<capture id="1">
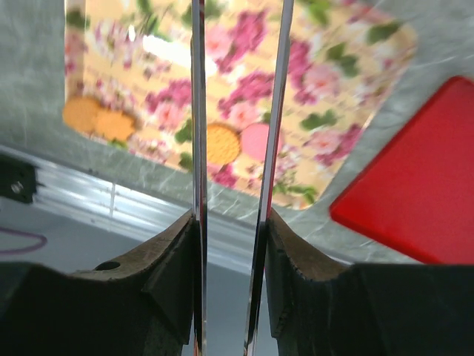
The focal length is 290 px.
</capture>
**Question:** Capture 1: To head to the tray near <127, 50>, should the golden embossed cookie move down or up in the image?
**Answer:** up

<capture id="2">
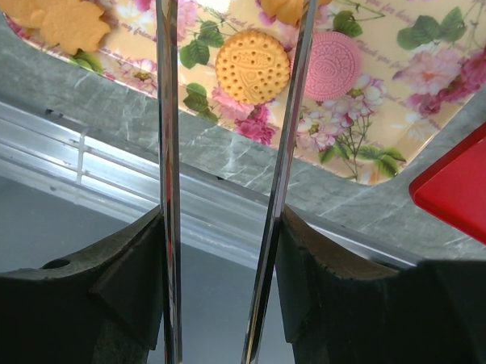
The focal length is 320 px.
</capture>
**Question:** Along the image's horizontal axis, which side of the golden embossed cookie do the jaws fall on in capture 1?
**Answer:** right

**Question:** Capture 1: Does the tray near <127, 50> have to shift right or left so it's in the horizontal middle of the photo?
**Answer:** right

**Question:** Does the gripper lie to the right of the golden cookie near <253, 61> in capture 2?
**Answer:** No

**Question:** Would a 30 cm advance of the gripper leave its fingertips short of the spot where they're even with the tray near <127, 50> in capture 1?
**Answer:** No

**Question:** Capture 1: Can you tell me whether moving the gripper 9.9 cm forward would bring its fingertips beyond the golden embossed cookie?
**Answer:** No

